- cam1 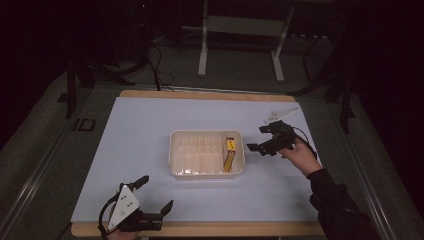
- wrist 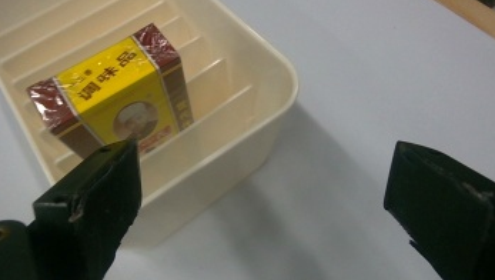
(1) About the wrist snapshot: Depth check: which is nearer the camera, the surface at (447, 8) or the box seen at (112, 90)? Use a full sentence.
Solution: When the surface at (447, 8) and the box seen at (112, 90) are compared by distance to the camera, the closer is the box seen at (112, 90).
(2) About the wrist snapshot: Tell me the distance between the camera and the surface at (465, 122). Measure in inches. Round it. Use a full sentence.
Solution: The camera depth at the surface at (465, 122) is 10 in.
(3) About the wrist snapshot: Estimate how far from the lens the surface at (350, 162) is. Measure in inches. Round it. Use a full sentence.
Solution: The distance between the camera and the surface at (350, 162) comes out to 9 in.
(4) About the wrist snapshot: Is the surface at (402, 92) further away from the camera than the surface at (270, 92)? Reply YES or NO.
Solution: YES
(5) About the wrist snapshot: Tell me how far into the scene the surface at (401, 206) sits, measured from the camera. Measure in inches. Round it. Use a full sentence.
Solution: Relative to the camera, the surface at (401, 206) sits at a depth of 3 in.
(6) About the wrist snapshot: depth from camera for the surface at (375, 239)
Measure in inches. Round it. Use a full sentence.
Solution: By my estimate, the surface at (375, 239) is 8 in from the camera.
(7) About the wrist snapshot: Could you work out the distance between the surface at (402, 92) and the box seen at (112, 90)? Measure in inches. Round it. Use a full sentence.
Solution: The direct distance between the surface at (402, 92) and the box seen at (112, 90) works out to 9 in.
